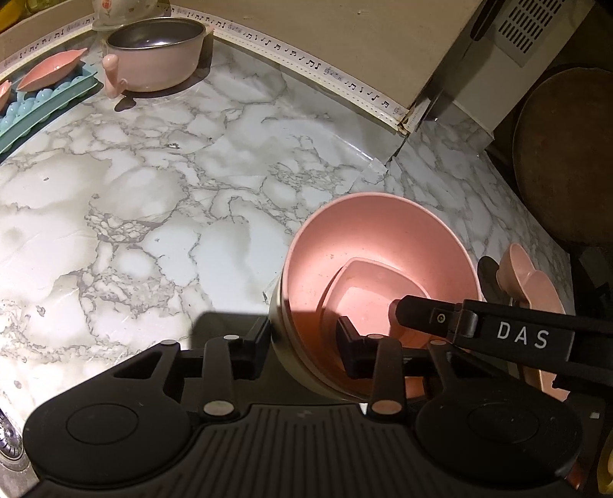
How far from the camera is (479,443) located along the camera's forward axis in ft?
0.14

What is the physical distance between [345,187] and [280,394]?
20.5cm

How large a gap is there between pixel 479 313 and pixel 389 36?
0.908 feet

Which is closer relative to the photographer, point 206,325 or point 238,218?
point 206,325

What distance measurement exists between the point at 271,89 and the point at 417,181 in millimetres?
220

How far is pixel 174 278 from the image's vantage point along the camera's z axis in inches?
7.59

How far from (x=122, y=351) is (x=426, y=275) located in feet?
0.67

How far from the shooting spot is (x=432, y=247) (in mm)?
159

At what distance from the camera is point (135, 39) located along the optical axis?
242 mm

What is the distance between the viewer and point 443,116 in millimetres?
445

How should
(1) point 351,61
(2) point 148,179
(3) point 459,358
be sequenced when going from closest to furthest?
(3) point 459,358 → (2) point 148,179 → (1) point 351,61

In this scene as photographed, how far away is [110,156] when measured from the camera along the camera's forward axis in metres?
0.22

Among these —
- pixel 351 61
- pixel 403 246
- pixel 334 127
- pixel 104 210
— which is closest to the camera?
pixel 403 246

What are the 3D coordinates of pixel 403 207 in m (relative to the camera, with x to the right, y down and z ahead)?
(0.056, -0.027, 0.154)

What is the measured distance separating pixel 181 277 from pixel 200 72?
29.6cm

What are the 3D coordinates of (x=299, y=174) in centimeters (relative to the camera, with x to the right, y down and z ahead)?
(-0.3, -8.0, 27.7)

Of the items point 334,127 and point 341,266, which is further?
point 334,127

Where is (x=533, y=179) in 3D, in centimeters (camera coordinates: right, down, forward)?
(43.9, -14.3, 40.4)

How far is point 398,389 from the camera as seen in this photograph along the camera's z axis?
0.07 m

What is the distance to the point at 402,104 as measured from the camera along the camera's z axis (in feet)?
0.89

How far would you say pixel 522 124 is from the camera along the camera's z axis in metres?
0.35

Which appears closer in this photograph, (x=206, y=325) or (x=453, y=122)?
(x=206, y=325)

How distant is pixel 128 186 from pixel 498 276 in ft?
1.23
